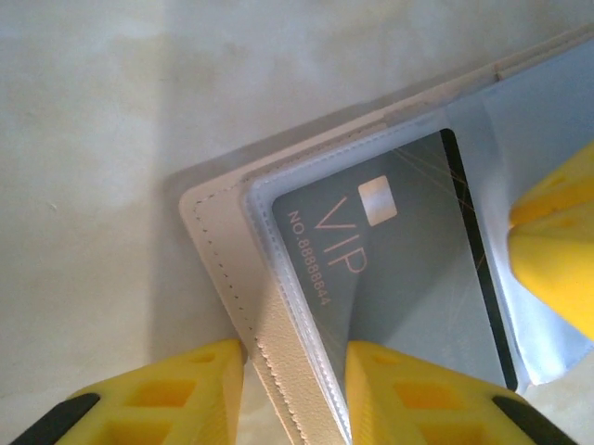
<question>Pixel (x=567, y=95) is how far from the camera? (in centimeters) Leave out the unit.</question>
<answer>11.1</answer>
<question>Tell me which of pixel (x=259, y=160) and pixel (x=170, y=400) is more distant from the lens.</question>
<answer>pixel (x=259, y=160)</answer>
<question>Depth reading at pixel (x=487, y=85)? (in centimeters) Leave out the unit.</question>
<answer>10.6</answer>
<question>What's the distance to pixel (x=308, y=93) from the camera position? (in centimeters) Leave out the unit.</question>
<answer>9.9</answer>
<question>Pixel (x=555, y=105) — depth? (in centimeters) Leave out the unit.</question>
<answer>11.0</answer>
